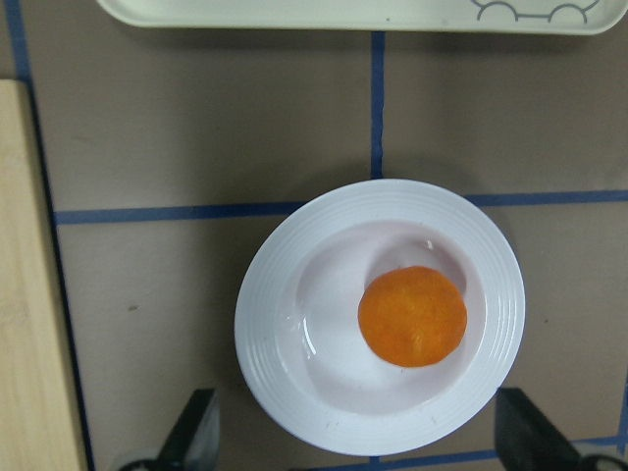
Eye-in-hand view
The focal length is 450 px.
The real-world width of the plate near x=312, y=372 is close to 0.219 meters.
